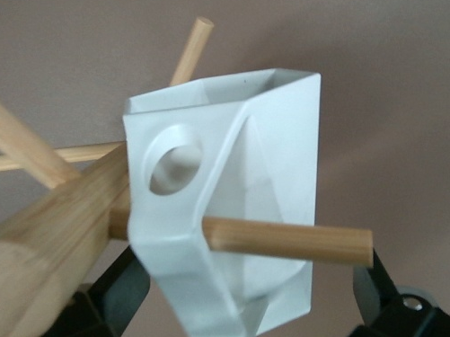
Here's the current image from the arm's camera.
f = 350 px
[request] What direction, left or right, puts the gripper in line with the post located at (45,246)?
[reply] Compared with the jaws, the post located at (45,246) is off to the left.
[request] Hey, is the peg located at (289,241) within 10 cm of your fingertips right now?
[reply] yes
